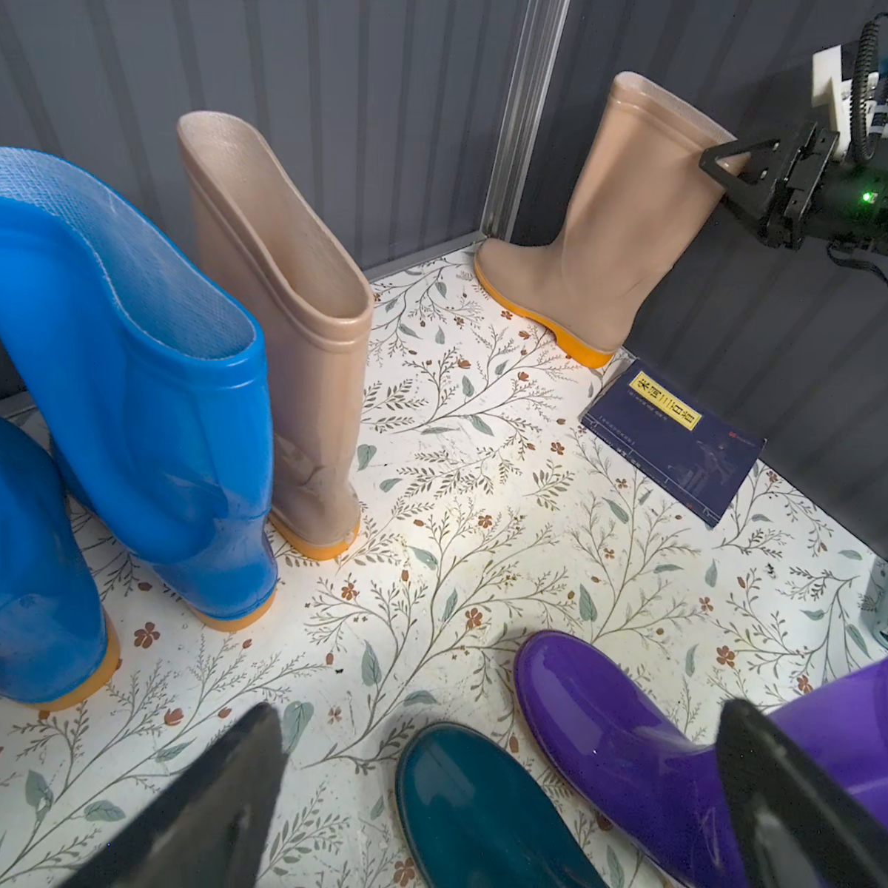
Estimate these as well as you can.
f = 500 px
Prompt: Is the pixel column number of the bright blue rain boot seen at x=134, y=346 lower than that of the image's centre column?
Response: Yes.

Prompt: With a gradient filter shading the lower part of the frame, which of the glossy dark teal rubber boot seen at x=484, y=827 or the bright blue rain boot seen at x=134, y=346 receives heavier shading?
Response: The glossy dark teal rubber boot.

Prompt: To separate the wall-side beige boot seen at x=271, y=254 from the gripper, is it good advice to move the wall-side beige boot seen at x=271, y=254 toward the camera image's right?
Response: No.

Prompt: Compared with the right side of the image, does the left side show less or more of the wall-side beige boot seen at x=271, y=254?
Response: More.

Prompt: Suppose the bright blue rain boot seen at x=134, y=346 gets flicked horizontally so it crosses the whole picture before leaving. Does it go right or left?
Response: Right.

